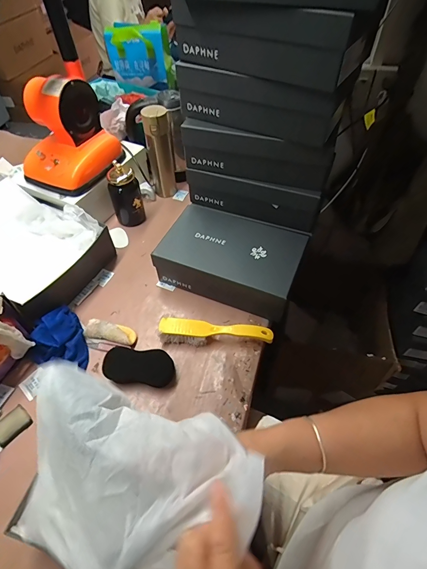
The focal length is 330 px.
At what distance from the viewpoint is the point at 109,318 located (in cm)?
71.3

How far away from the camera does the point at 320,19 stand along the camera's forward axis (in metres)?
0.436

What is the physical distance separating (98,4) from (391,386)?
1.987 meters

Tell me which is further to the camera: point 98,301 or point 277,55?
point 98,301

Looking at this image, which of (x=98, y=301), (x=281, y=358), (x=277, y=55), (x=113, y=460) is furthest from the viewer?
(x=281, y=358)

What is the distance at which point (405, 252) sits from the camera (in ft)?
3.046

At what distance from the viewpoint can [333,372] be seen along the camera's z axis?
1.058m

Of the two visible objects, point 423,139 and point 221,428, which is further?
point 423,139

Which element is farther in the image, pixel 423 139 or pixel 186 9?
pixel 423 139

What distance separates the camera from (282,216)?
714 millimetres

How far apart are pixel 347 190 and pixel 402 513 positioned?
32.05 inches

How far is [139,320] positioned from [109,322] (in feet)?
0.212

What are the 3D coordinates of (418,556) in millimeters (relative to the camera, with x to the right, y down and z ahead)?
(140, 186, 223)

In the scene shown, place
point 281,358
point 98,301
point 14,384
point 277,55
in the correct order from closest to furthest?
point 277,55 < point 14,384 < point 98,301 < point 281,358

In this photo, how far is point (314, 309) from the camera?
138.6 centimetres

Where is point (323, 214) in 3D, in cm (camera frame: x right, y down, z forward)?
(34.8, -22.2, 103.2)

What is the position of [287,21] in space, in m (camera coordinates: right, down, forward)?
(0.105, -0.375, 0.464)

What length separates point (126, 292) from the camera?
755 millimetres

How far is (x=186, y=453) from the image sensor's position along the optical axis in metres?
0.296

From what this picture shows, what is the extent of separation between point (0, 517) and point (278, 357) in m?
0.804

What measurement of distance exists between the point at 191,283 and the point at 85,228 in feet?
0.947

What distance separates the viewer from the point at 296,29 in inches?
18.29

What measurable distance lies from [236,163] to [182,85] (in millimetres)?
175
